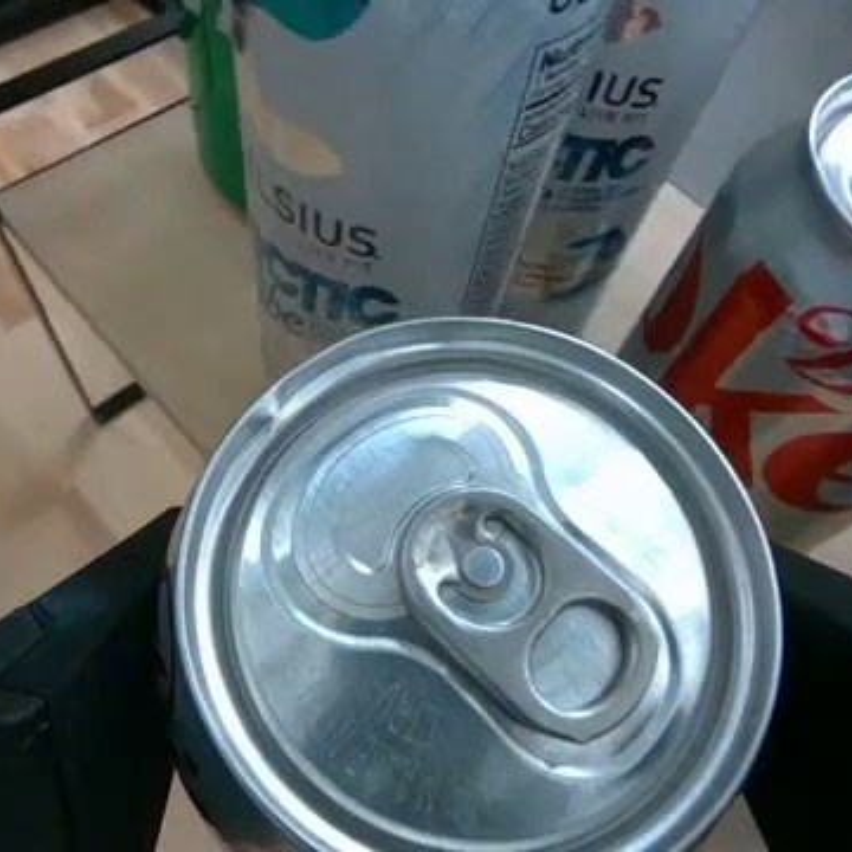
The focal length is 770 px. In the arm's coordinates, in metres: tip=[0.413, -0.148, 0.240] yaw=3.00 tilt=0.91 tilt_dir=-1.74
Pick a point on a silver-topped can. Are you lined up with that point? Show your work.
Silver-topped can: pixel (469, 576)
Spot straight below the gripper: (462, 549)
Offset right in the picture ≈ -0.005 m
Offset up in the picture ≈ -0.017 m
Picture right, in the arm's axes = (cos(yaw), sin(yaw)) = (cos(3.00), sin(3.00)) = (-0.990, 0.141)
Picture up, in the arm's axes = (-sin(yaw), cos(yaw)) = (-0.141, -0.990)
Move = offset right × picture right + offset up × picture up = -0.005 × (-0.990, 0.141) + (-0.017) × (-0.141, -0.990) = (0.007, 0.016) m
Goal = tip + move = (0.413, -0.148) + (0.007, 0.016) = (0.420, -0.132) m
Length of the move = √(0.007² + 0.016²) = 0.017 m
Lined up (within 0.02 m)? 0.017 < 0.02, so yes
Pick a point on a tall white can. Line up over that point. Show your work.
Tall white can: pixel (450, 155)
Spot straight below the gripper: (462, 549)
Offset right in the picture ≈ -0.003 m
Offset up in the picture ≈ 0.048 m
Picture right, in the arm's axes = (cos(yaw), sin(yaw)) = (cos(3.00), sin(3.00)) = (-0.990, 0.141)
Picture up, in the arm's axes = (-sin(yaw), cos(yaw)) = (-0.141, -0.990)
Move = offset right × picture right + offset up × picture up = -0.003 × (-0.990, 0.141) + 0.048 × (-0.141, -0.990) = (-0.004, -0.048) m
Goal = tip + move = (0.413, -0.148) + (-0.004, -0.048) = (0.409, -0.196) m
Length of the move = √((-0.004)² + (-0.048)²) = 0.048 m
Already lined up (within 0.02 m)? 0.048 ≥ 0.02, so no
